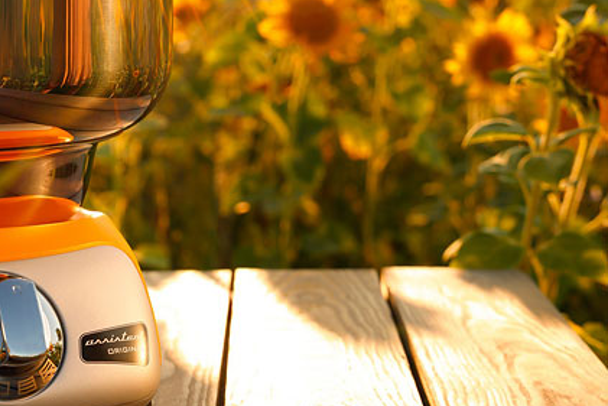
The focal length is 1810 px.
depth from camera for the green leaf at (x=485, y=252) approx. 1513 millimeters
